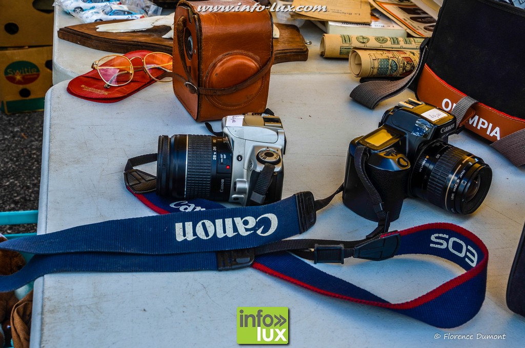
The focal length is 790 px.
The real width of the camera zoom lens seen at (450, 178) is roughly 7 cm.
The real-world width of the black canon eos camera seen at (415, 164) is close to 16 cm.
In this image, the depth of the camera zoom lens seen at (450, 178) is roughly 85 cm.
